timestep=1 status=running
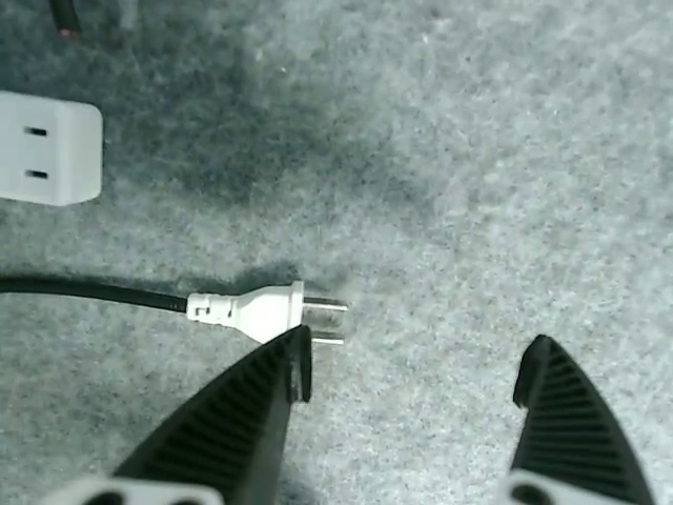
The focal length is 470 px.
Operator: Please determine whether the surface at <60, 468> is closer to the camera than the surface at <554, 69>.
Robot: nope
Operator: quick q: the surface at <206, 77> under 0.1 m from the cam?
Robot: nope
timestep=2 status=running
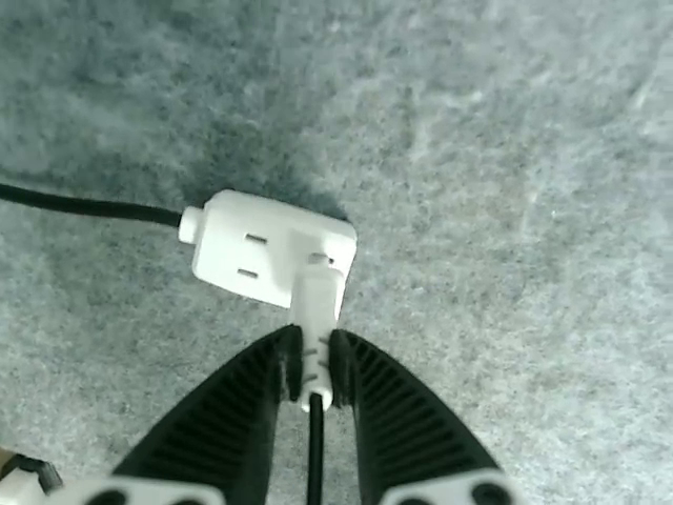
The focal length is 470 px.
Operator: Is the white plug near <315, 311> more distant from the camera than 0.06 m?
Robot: yep
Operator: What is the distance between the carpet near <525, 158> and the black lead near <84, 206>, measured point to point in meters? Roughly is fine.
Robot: 0.15
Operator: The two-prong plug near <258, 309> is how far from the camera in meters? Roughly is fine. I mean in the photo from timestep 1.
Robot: 0.16
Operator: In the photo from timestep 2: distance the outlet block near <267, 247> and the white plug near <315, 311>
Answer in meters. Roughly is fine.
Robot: 0.03
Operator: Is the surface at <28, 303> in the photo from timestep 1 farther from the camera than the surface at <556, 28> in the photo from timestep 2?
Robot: yep
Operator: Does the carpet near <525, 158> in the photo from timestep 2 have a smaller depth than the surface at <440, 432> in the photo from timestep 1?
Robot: yep
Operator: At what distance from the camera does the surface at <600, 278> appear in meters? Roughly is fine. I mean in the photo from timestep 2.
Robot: 0.17
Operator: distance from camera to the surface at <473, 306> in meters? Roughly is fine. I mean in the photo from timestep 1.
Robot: 0.17
